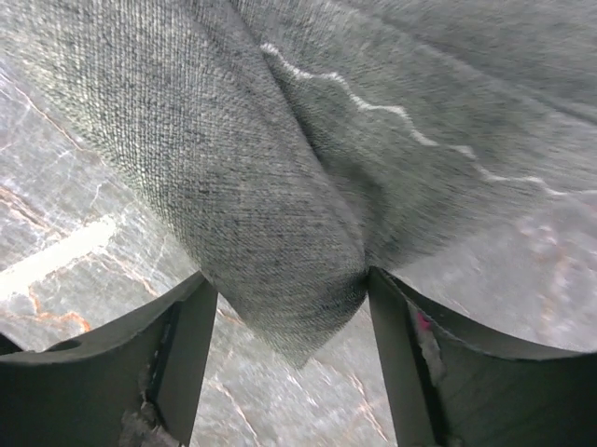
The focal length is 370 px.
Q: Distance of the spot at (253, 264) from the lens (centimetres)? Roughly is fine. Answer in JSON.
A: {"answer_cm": 12}
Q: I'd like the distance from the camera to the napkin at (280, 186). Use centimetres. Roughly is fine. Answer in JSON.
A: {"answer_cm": 12}
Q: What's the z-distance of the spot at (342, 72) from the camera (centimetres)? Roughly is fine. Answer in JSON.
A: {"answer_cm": 12}
